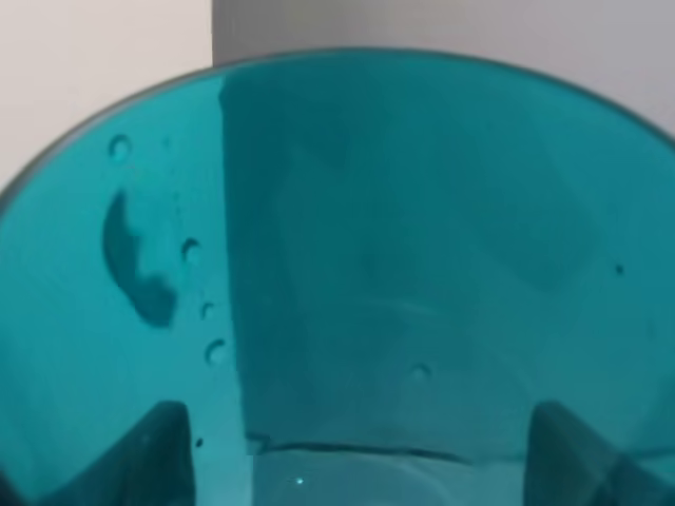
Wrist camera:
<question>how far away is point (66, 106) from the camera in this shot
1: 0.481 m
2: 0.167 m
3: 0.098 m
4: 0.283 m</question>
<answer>4</answer>
